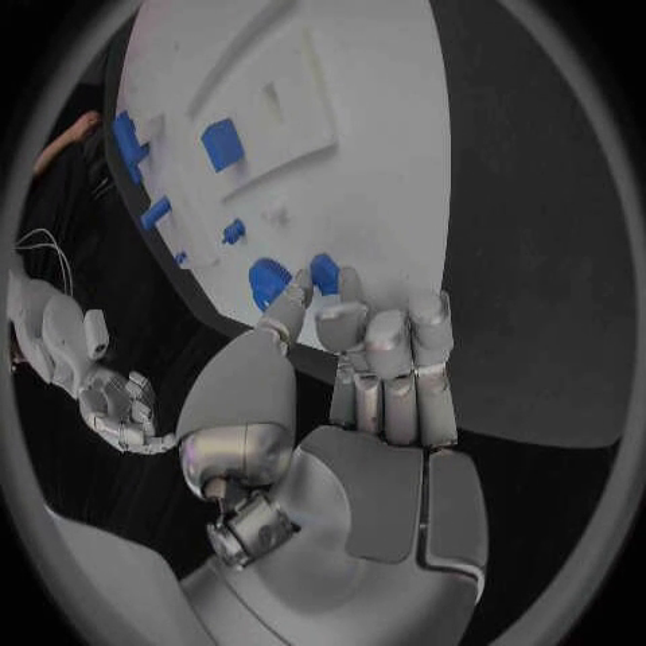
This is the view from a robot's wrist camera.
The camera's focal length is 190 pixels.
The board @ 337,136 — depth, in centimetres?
The z-distance from the camera to the board @ 337,136 is 7.4 cm.
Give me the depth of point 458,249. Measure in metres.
Looking through the camera, point 458,249 is about 0.091 m away.
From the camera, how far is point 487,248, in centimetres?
The range from the camera to point 487,248 is 7.9 cm.
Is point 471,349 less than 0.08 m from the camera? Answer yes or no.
No.
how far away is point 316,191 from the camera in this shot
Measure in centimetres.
Point 316,191 lies at roughly 10.1 cm from the camera.
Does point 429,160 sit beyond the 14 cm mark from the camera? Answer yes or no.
No.
